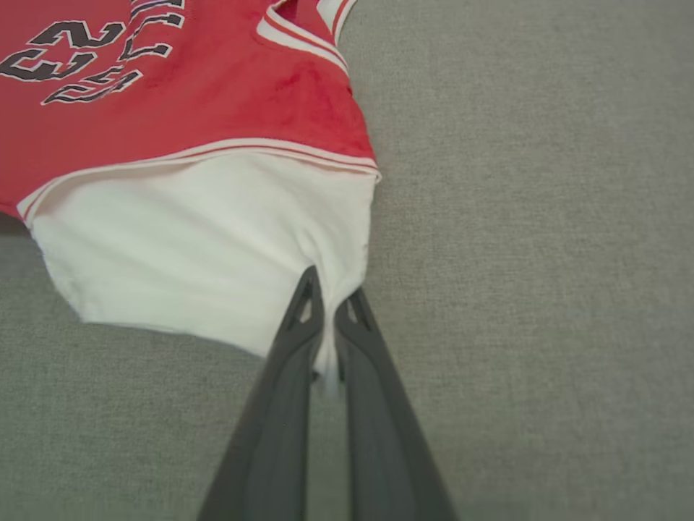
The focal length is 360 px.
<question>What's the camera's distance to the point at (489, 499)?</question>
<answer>0.147 m.</answer>
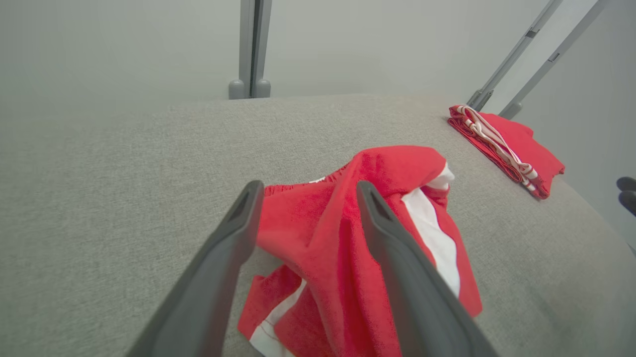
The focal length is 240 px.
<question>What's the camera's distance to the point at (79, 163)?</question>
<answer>0.217 m.</answer>
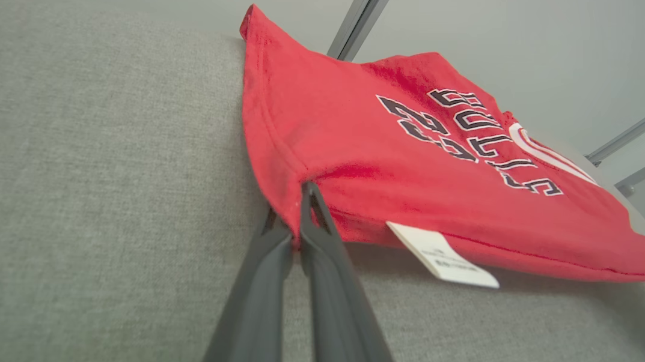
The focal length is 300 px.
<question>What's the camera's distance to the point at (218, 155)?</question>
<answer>0.167 m.</answer>
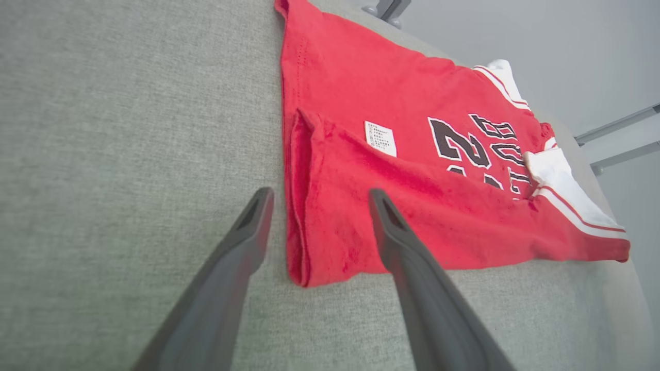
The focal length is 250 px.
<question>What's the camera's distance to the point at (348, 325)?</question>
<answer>0.136 m.</answer>
